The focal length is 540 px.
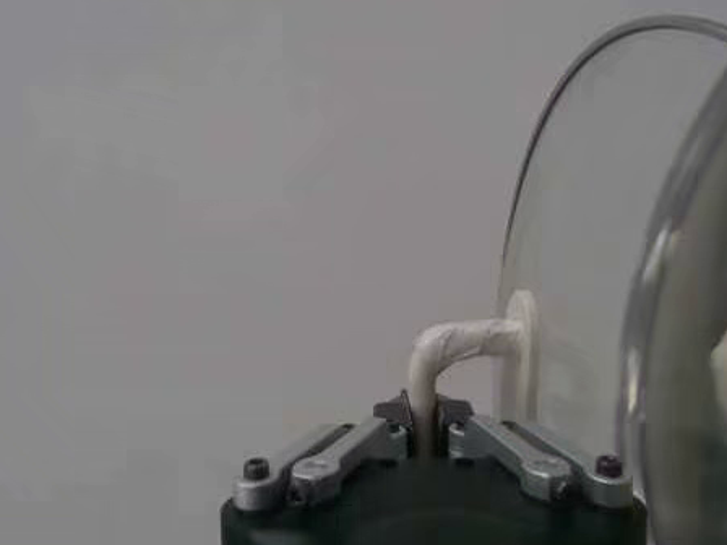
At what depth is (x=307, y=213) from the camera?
54.9cm

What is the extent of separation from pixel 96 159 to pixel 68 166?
0.03 metres

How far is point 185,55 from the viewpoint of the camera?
1.839 feet

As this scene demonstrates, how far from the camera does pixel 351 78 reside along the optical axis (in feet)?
1.80

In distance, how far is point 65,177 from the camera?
0.57 m

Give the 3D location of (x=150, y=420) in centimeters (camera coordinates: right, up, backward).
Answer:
(-21.9, -15.3, -55.4)

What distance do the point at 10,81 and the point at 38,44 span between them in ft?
0.16

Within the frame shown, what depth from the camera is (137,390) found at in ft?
1.82

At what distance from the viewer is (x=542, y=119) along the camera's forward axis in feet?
1.73

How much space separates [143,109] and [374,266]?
288mm

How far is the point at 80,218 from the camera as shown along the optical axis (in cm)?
56.4

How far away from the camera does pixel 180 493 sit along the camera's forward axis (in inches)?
21.68

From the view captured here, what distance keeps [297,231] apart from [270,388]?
163mm

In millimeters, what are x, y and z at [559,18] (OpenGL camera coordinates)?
(196, 255, -529)

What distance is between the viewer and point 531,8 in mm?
532

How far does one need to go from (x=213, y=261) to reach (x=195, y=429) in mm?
172

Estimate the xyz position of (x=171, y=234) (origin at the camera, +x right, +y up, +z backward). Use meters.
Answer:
(-0.197, 0.039, -0.557)

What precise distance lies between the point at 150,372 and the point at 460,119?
40.8cm
